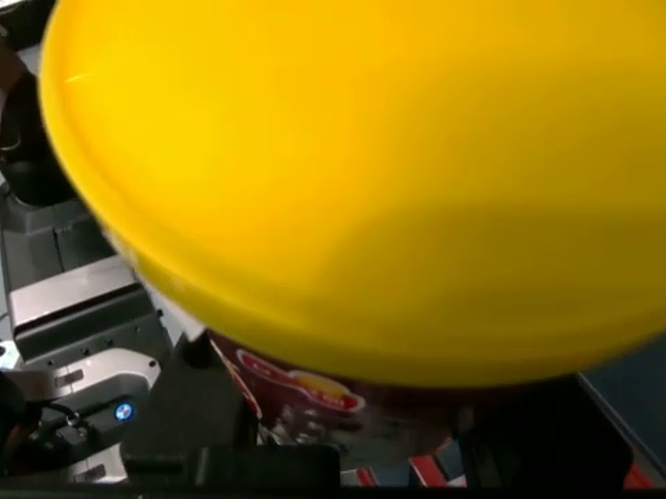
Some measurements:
Query: For this image, determine the depth of the spot at (x=90, y=264).
1) 111.2 centimeters
2) 55.4 centimeters
Result: 2
Query: How far from the spot at (x=135, y=315) is the spot at (x=90, y=264)?
1) 15.5 centimeters
2) 8.7 centimeters
Result: 2
Query: How far from the camera would you say the spot at (x=135, y=315) is?
1) 54.7 centimeters
2) 114.7 centimeters
3) 26.1 centimeters
Result: 1
Query: Can you estimate how far the spot at (x=126, y=417) is from the spot at (x=154, y=322)?
1) 4.1 centimeters
2) 18.9 centimeters
3) 6.8 centimeters
4) 11.3 centimeters
Result: 4
Query: Tell me if the spot at (x=122, y=326) is nearer to the camera than 40 centimeters.
1) Yes
2) No
Result: 2
Query: Checking: how far is the spot at (x=77, y=415) from my camera right now?
1) 485.1 centimeters
2) 45.9 centimeters
3) 221.0 centimeters
4) 100.7 centimeters
Result: 2
Query: How far is the spot at (x=52, y=376) from me, looking through this camera?
1) 10.7 centimeters
2) 98.5 centimeters
3) 22.4 centimeters
4) 47.0 centimeters
Result: 4
Query: Can you measure the spot at (x=77, y=415) to the spot at (x=122, y=326)?
1) 33.0 centimeters
2) 11.3 centimeters
3) 16.1 centimeters
4) 23.1 centimeters
Result: 2
